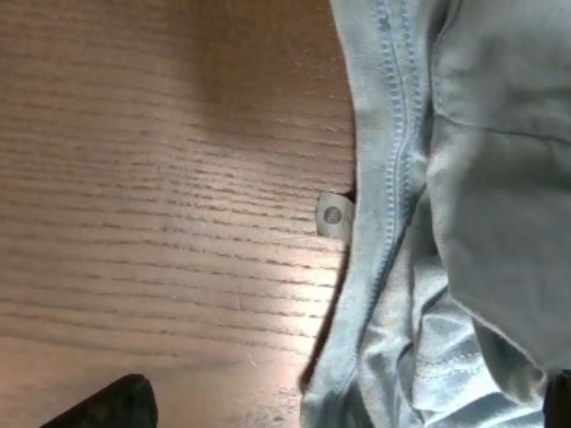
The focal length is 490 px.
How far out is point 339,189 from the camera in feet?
0.55

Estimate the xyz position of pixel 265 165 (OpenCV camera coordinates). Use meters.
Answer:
(-0.006, -0.016, 0.164)

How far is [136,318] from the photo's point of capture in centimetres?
18.9

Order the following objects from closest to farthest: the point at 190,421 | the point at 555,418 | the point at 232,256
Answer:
the point at 555,418 < the point at 232,256 < the point at 190,421

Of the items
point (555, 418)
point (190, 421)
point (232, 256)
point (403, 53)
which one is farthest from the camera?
point (190, 421)

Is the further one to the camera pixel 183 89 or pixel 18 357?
pixel 18 357

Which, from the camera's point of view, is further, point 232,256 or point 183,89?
point 232,256

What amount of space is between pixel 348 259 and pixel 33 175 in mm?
107

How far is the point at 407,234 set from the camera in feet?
0.55

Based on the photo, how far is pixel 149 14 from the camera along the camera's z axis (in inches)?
5.83

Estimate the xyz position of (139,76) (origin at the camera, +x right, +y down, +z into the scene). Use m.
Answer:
(-0.043, -0.041, 0.155)

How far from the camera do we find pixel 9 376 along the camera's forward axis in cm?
20.1

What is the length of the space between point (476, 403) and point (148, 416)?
14.4cm

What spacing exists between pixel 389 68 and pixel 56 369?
6.55 inches

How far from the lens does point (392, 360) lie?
0.614ft

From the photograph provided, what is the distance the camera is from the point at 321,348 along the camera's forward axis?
0.19 metres

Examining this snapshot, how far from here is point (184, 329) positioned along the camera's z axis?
0.19 metres

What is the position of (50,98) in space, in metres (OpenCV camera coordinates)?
(-0.070, -0.035, 0.159)

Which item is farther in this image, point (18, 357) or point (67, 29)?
point (18, 357)

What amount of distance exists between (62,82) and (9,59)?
0.049 feet

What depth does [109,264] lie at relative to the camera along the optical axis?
0.18 metres

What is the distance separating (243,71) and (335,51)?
0.03 meters

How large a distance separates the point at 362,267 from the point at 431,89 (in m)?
0.07
